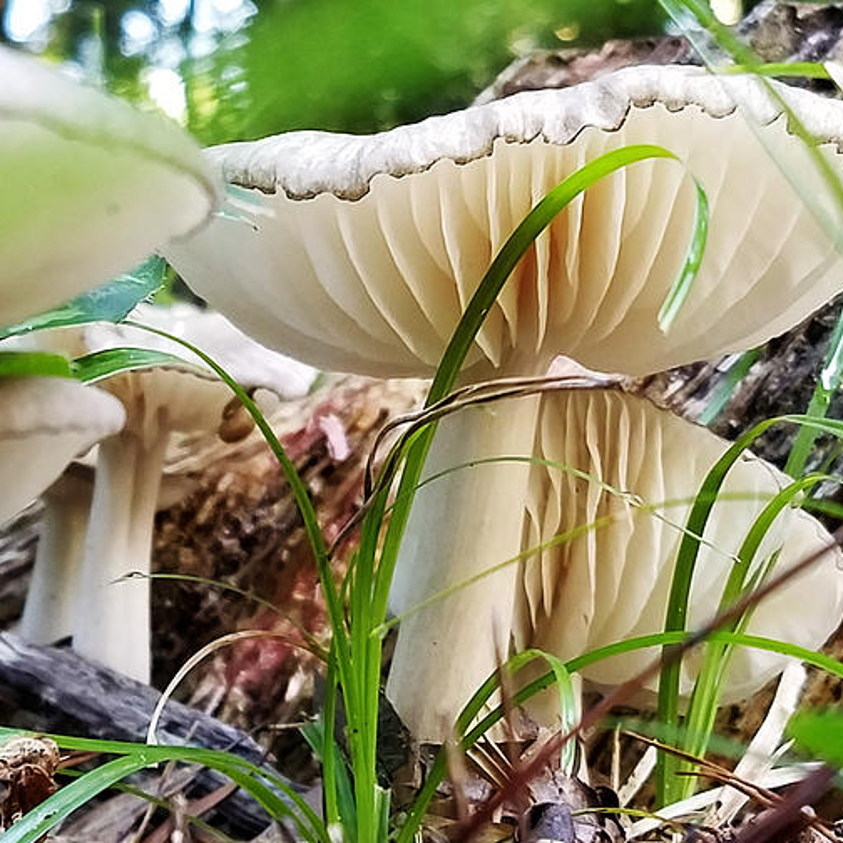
Going straight from the mushroom stem at [460, 561] to the mushroom cap at [596, 261] covers 0.046 m.
A straight line from the surface at [621, 266] to the surface at [497, 191] would be 0.025 m long.
The distance from the camera to the mushroom stem at [460, 561] is 0.224 m.
